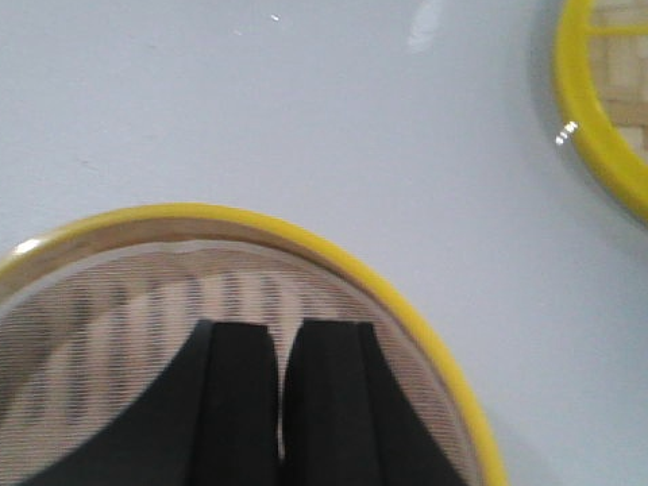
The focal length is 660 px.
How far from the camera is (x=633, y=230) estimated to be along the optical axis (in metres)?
0.37

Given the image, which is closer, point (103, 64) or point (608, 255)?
point (608, 255)

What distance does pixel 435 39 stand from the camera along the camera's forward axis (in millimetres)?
412

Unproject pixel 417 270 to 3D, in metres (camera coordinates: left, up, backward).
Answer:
(-0.051, -0.015, -0.365)

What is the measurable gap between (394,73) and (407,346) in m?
0.21

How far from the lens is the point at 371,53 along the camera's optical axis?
41.0 centimetres

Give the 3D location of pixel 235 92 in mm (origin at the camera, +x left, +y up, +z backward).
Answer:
(55, 93, -403)

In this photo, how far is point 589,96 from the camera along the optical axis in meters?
0.37

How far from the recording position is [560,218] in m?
0.37

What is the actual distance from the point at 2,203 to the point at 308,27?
216 mm

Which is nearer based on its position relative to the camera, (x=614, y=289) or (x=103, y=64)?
(x=614, y=289)

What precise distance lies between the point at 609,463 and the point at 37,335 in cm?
27.0

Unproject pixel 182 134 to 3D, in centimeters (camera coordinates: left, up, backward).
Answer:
(8.5, 6.6, -39.5)

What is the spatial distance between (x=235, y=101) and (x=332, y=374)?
1.058ft

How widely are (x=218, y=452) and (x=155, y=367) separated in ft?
0.64

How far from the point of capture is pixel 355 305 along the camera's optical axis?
258mm

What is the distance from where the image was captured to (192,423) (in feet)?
0.28

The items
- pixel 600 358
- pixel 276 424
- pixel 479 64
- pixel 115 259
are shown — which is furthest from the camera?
pixel 479 64

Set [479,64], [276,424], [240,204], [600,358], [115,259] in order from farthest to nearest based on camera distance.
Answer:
[479,64] → [240,204] → [600,358] → [115,259] → [276,424]

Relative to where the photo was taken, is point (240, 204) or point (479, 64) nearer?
point (240, 204)

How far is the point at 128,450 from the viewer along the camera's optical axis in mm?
77

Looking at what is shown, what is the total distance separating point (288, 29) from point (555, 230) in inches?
7.95

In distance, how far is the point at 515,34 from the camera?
41.3cm
